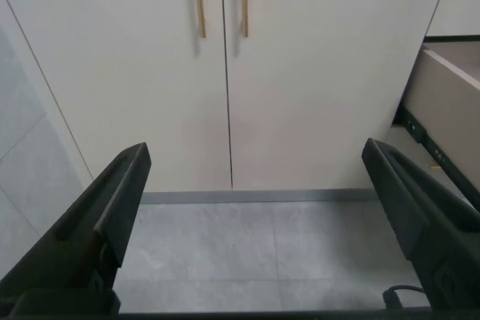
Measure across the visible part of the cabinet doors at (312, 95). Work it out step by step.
Real size ≈ 41.3 cm
Endpoints: (228, 95), (400, 95)
Apparent size = 400 − 228 = 172 px
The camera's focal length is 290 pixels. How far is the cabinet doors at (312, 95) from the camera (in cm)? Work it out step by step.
Depth = focal length × real size ÷ apparent size = 290 × 41.3 ÷ 172 = 69.6 cm
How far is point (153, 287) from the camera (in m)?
0.799
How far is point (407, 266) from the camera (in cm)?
83.3
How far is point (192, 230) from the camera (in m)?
0.939
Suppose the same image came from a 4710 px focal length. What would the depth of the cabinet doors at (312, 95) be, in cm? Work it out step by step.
Depth = focal length × real size ÷ apparent size = 4710 × 41.3 ÷ 172 = 1130.9 cm
